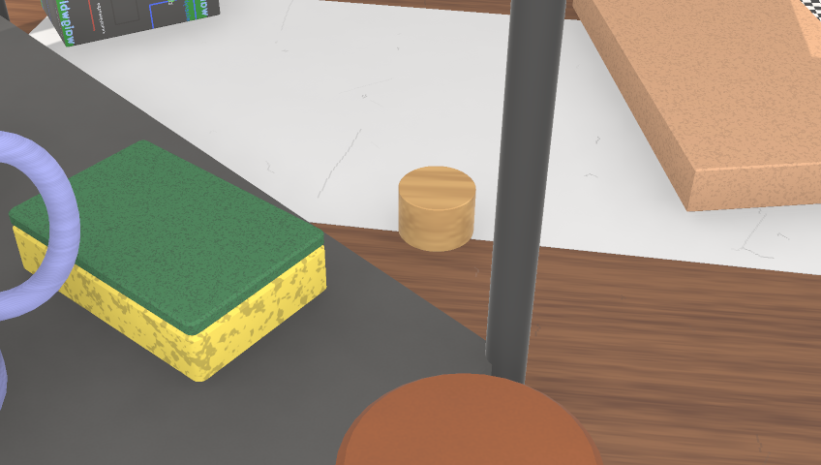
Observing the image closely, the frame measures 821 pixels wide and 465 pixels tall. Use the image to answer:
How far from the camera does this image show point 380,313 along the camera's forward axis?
385mm

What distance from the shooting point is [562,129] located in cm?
52.3

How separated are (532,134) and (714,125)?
210mm

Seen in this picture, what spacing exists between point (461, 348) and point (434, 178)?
0.100m

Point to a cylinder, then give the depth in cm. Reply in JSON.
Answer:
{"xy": [436, 208], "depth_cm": 42.8}

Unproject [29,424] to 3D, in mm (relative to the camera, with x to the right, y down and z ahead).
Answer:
(-127, 64, 340)

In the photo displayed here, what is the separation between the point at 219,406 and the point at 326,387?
37 mm

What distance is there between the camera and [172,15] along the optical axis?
2.003 ft

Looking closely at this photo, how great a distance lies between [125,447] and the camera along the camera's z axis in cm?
33.2

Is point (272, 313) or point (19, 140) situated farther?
point (272, 313)

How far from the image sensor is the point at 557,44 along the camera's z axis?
11.32 inches

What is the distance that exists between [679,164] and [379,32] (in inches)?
8.55

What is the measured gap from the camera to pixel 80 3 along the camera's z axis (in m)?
0.579

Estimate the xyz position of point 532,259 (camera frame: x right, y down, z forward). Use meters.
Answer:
(0.040, 0.009, 0.334)

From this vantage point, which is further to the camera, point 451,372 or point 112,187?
point 112,187

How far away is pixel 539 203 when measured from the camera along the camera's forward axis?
321 millimetres

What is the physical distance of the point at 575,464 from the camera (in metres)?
0.208
